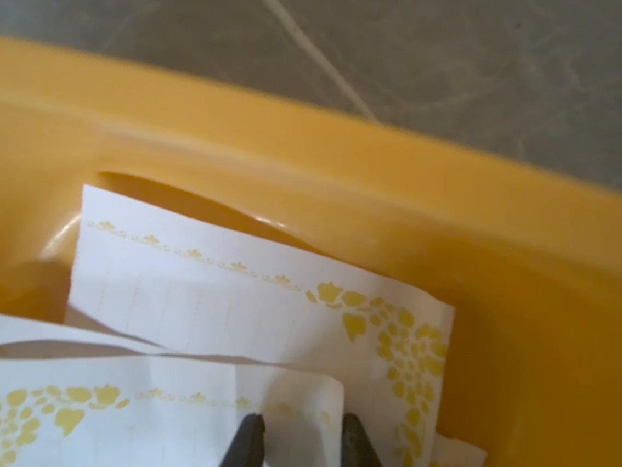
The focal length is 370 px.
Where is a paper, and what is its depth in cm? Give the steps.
Position in the image: (179, 282)
Edges: (82, 217), (436, 413)
Span in pixels = sqrt((436 - 82)^2 + (413 - 217)^2) = 405 px
True span: about 9.5 cm
Distance = focal length * true span / span in pixels = 370 * 9.5 / 405 = 8.7 cm
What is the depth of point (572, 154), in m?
0.09
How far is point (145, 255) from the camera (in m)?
0.09
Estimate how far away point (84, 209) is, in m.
0.09
